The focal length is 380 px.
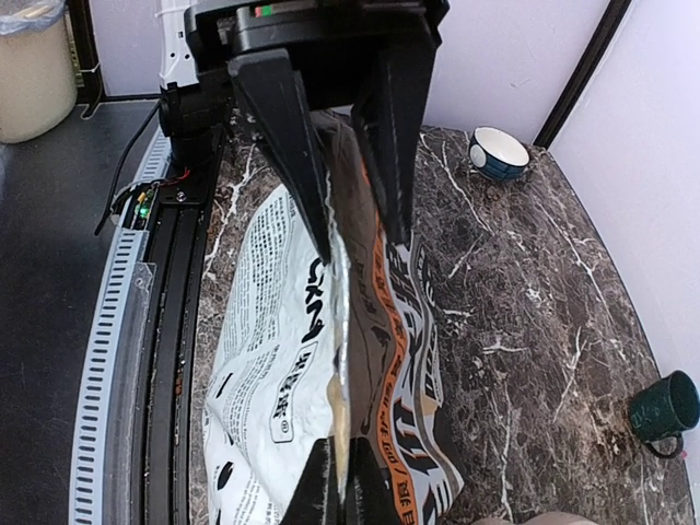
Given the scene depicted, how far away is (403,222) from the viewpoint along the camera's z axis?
0.456ft

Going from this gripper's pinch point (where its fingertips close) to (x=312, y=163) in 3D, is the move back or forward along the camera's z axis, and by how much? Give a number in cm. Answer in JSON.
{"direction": "forward", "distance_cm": 2.9}

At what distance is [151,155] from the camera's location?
53.0 cm

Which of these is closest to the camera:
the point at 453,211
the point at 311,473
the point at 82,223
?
the point at 311,473

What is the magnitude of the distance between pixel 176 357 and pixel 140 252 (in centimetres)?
15.0

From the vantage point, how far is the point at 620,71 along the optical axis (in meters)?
0.549

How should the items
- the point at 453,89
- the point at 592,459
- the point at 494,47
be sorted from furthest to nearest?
the point at 453,89 → the point at 494,47 → the point at 592,459

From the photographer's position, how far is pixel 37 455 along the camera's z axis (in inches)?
10.41

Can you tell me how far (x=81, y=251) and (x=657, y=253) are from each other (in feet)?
2.999

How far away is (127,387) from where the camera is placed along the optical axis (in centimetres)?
33.4

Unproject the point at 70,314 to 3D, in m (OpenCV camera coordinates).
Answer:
(-0.319, 0.061, 0.362)

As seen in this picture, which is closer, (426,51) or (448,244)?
(426,51)

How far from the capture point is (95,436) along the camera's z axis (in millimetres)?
296

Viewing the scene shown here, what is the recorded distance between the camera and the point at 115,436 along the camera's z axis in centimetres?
30.2

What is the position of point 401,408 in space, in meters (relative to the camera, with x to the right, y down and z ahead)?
(0.028, 0.065, 0.157)

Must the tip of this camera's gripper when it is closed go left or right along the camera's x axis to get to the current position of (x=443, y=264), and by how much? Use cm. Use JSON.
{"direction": "right", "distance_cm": 14.3}

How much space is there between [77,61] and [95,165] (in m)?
0.254

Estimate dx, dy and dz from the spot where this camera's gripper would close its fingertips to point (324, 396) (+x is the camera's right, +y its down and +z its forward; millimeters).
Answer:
(-5, -12, 14)

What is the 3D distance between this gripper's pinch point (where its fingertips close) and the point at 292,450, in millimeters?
27

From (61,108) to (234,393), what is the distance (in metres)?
0.700

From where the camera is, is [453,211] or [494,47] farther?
[494,47]

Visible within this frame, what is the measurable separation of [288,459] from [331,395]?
0.036 meters

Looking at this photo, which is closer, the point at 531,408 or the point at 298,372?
the point at 298,372

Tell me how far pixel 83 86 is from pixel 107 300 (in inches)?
19.51

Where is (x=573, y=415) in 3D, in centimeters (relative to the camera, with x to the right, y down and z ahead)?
(30.7, 20.0, 39.9)

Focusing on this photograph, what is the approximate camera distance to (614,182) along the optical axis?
1.987 feet

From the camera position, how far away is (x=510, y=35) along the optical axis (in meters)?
0.597
